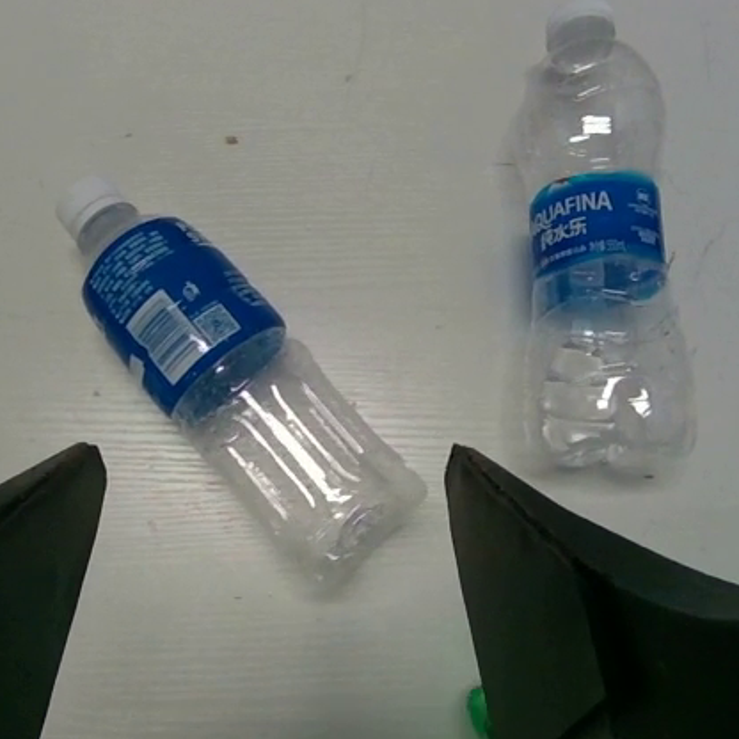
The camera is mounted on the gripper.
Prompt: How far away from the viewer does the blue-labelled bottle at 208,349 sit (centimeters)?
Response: About 27.3cm.

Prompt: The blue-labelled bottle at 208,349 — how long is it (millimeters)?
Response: Best guess, 211mm.

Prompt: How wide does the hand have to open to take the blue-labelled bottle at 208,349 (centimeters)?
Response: Maybe 6.2cm.

